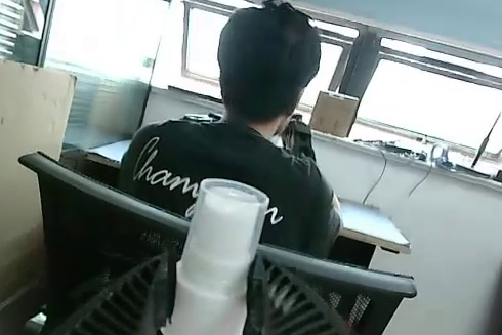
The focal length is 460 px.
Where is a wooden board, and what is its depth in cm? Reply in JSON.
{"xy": [12, 106], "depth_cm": 111.8}
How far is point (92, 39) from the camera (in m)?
1.395
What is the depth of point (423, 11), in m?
1.841
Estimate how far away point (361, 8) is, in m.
1.890
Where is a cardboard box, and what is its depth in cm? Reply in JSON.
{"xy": [335, 111], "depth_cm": 194.0}
